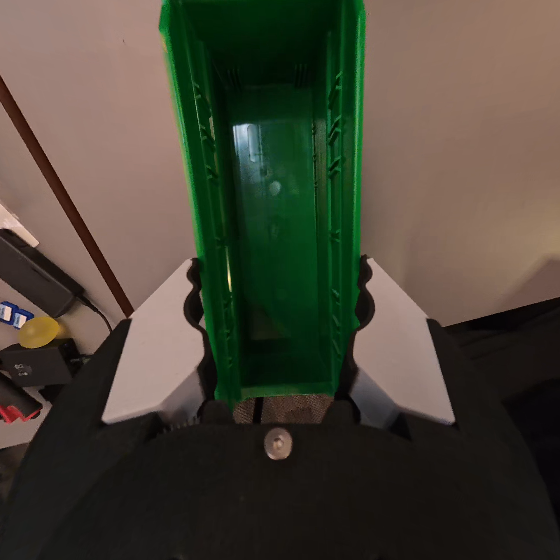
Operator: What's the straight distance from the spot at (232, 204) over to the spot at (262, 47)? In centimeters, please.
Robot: It comes to 10.9 centimeters.
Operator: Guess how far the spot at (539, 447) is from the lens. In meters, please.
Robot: Looks like 0.340 meters.
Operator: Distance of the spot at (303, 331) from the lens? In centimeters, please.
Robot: The spot at (303, 331) sits about 23.5 centimeters away.
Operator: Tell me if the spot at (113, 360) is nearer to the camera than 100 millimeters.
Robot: yes
